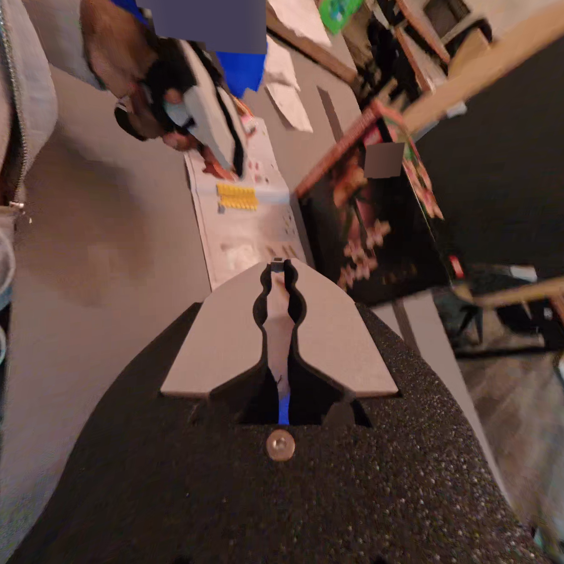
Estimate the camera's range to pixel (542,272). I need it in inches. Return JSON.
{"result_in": 11.6}
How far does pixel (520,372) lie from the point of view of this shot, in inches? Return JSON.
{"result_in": 102.3}
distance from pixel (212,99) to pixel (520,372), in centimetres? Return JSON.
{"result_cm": 378.2}
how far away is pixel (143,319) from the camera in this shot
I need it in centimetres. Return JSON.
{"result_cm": 25.3}
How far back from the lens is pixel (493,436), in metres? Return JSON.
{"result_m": 1.857}
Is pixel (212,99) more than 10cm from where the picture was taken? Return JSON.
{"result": true}
